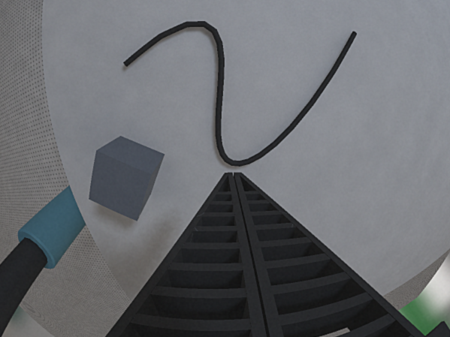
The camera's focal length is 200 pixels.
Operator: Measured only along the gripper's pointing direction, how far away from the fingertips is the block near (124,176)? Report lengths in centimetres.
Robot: Ignoring sideways offset, the block near (124,176) is ahead of the fingertips along the tool axis by 3.1 centimetres.
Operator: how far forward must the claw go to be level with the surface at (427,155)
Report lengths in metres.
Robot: The surface at (427,155) lies ahead of the gripper tips, along the gripper axis, by 0.088 metres.
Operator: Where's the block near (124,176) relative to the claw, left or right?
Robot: To grasp the block near (124,176), the jaws have to slide left.
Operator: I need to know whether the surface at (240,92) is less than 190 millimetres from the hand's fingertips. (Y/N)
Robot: Y
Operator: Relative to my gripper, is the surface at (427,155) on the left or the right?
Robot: Relative to the end effector, the surface at (427,155) falls on the right.
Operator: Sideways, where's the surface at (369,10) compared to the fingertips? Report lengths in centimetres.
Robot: The lateral shift required before the jaws line up with the surface at (369,10) is 16.6 centimetres right.
